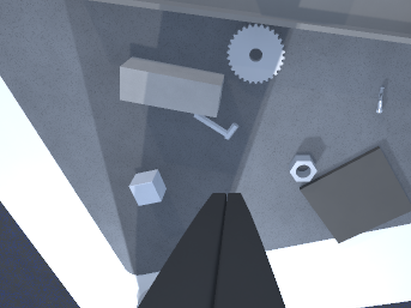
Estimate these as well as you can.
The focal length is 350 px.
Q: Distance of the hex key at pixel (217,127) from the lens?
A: The distance between the camera and the hex key at pixel (217,127) comes out to 0.369 meters.
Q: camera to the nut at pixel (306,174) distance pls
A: Seen from the camera, the nut at pixel (306,174) lies at a depth of 0.379 meters.
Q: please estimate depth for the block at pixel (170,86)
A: In this image, the depth of the block at pixel (170,86) is roughly 0.324 meters.
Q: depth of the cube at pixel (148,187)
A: The cube at pixel (148,187) is at a depth of 0.391 meters.
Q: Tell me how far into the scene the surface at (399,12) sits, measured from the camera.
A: The camera depth at the surface at (399,12) is 0.297 meters.
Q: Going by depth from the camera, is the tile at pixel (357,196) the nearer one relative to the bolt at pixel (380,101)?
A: no
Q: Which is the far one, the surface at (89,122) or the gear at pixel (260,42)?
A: Between the surface at (89,122) and the gear at pixel (260,42), the greater distance from the camera belongs to the surface at (89,122).
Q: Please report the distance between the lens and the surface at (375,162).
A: The distance between the camera and the surface at (375,162) comes out to 0.363 meters.
